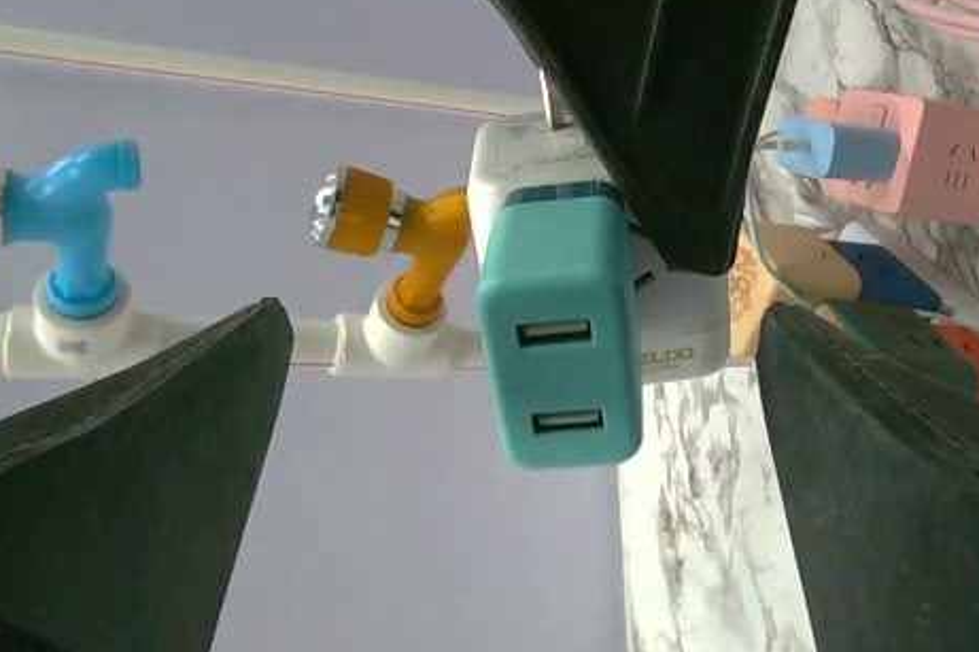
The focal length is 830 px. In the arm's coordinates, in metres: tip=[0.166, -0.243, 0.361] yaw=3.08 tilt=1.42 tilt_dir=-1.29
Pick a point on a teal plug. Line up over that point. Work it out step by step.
Teal plug: at (557, 340)
Going straight down, the gripper lands: right of the image
Offset right in the image ~ 0.009 m (measured in the arm's xy plane; from this camera angle, the point appears left of the landing spot)
Offset up in the image ~ -0.003 m
Image right, in the arm's axes = (cos(yaw), sin(yaw)) = (cos(3.08), sin(3.08)) = (-0.998, 0.062)
Image up, in the arm's axes = (-sin(yaw), cos(yaw)) = (-0.062, -0.998)
Move = offset right * image right + offset up * image up = 0.009 * (-0.998, 0.062) + (-0.003) * (-0.062, -0.998) = (-0.009, 0.004) m
Goal = tip + move = (0.166, -0.243) + (-0.009, 0.004) = (0.157, -0.239) m
Distance to move = sqrt((-0.009)**2 + 0.004**2) = 0.010 m
Already lined up (within 0.02 m)? 0.010 < 0.02, so yes
